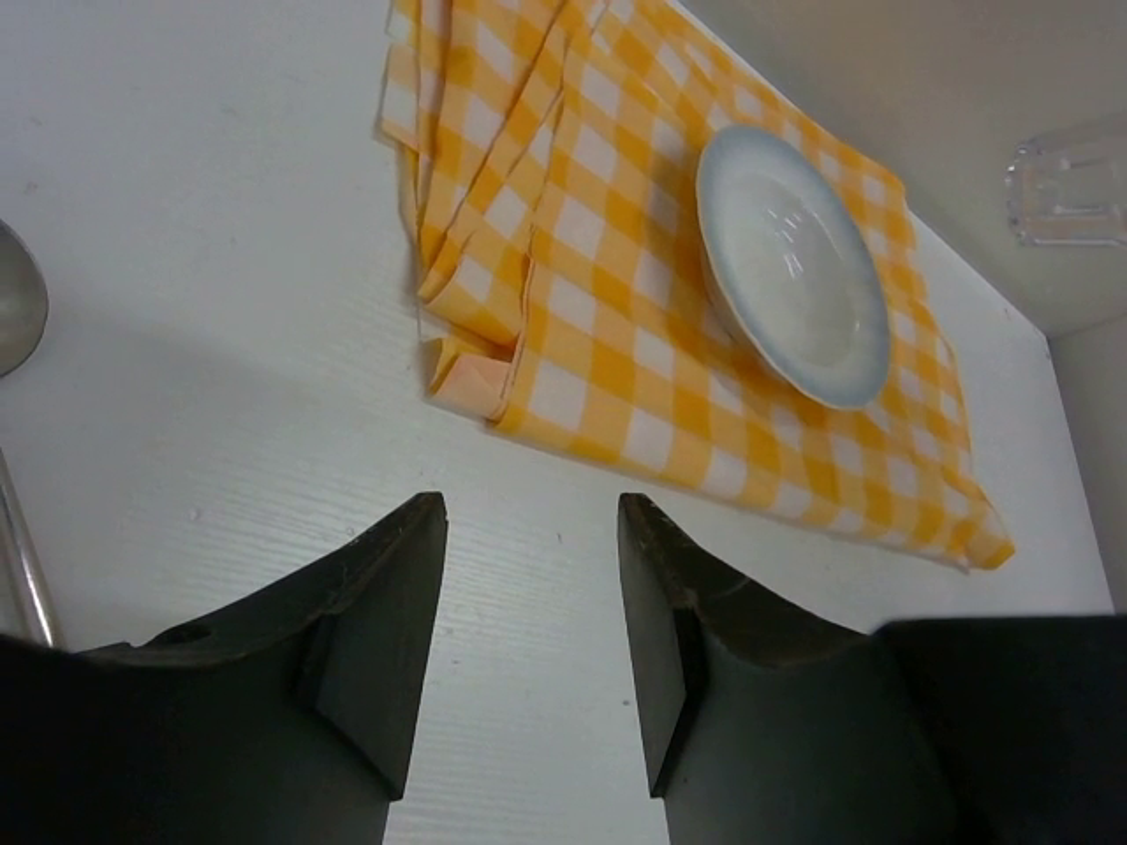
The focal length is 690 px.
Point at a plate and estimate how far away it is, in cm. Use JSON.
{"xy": [796, 291], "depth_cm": 44.6}
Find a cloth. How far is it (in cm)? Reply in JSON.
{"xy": [573, 115], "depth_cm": 35.9}
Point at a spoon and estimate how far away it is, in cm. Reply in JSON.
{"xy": [22, 280], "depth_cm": 18.7}
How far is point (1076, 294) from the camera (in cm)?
76.5
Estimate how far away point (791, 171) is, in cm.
43.6
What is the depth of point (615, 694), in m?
0.28
